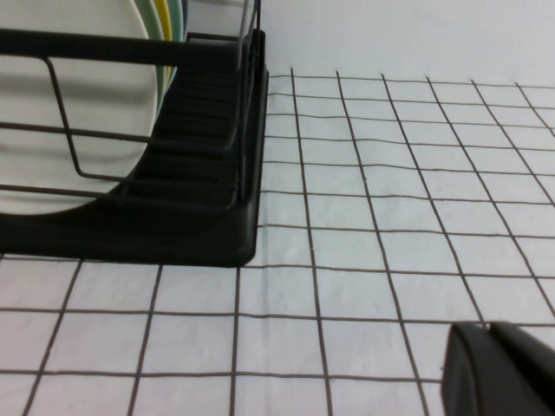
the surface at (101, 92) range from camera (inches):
12.9
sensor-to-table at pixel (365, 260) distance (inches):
14.7
